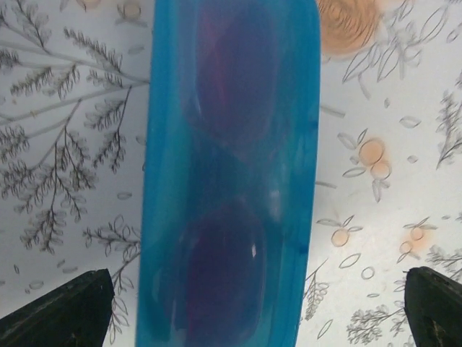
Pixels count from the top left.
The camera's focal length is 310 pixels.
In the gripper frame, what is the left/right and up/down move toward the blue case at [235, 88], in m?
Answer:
It's 0.009 metres to the left and 0.047 metres up in the gripper's frame.
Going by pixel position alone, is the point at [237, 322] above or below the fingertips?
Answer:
In the picture, the point at [237, 322] is below the fingertips.
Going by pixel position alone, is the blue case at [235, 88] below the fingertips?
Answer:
No.
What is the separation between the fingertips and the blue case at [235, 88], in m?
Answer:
0.081 metres from the fingertips.
